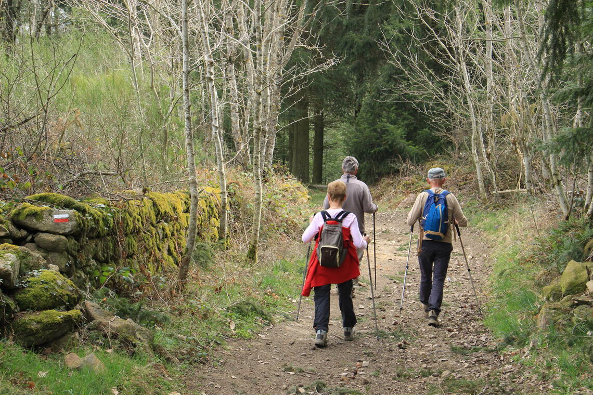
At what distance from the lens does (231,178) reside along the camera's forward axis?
11.9 meters

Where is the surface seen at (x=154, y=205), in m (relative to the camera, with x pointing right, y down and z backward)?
(-1.95, 0.11, -6.86)

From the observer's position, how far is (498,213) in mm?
14477

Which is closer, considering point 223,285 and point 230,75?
point 223,285

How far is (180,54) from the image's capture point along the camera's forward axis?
35.6ft

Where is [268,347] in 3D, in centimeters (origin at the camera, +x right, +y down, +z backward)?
(-34, 181, -601)

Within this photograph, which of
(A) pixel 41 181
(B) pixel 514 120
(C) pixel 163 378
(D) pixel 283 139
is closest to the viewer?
(C) pixel 163 378

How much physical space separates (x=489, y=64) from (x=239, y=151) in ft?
24.5

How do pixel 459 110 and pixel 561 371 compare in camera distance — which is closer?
pixel 561 371

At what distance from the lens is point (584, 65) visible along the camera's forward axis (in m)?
5.83

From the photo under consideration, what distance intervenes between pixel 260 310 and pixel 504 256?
17.8 feet

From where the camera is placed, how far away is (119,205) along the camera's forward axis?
5863 mm

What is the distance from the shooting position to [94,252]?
5.25 meters

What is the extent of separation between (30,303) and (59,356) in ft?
1.52

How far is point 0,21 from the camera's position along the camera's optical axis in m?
7.33

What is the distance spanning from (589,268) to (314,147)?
20280 mm

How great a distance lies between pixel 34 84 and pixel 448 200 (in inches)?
252

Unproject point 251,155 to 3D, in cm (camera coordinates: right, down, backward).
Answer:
(-147, -137, -1636)

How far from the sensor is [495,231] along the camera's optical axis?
13.0 meters

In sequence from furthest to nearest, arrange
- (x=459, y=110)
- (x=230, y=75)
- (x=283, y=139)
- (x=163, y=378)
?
(x=283, y=139) → (x=459, y=110) → (x=230, y=75) → (x=163, y=378)

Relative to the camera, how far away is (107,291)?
5152 mm

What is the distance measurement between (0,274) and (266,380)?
2.64 meters

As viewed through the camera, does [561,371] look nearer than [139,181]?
Yes
